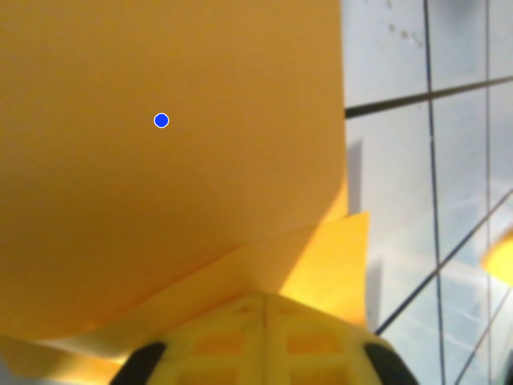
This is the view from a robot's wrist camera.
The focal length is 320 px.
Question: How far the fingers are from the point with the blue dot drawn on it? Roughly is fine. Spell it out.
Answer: sixty millimetres

